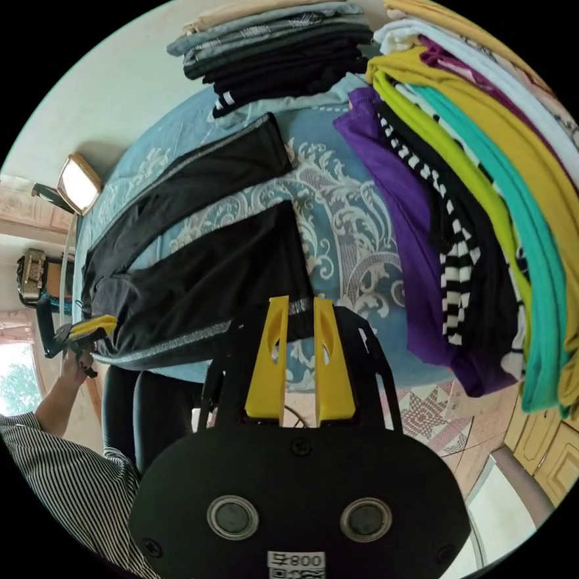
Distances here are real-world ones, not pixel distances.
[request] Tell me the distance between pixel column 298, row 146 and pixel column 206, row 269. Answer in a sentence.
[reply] The 3D distance between pixel column 298, row 146 and pixel column 206, row 269 comes to 0.269 meters.
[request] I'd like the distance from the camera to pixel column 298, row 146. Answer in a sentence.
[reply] Along the camera's viewing axis, pixel column 298, row 146 is 0.276 meters out.
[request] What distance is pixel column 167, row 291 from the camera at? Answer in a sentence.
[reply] Pixel column 167, row 291 appears at a camera distance of 0.311 meters.
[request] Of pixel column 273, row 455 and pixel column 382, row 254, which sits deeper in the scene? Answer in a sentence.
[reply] Of pixel column 273, row 455 and pixel column 382, row 254, the more remote from the camera is pixel column 382, row 254.
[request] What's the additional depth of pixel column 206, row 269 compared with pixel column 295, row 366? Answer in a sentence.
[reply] In this image, pixel column 206, row 269 is behind pixel column 295, row 366 by roughly 0.061 meters.
